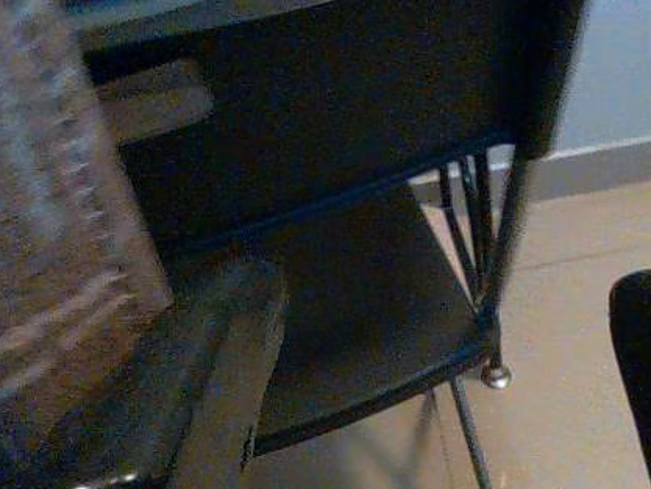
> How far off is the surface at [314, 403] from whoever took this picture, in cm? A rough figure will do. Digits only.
52
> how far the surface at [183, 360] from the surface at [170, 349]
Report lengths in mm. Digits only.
3
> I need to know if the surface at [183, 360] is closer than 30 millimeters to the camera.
No
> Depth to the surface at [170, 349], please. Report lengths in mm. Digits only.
74
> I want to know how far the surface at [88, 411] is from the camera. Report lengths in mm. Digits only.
68
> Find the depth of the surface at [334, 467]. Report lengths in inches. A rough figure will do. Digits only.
34
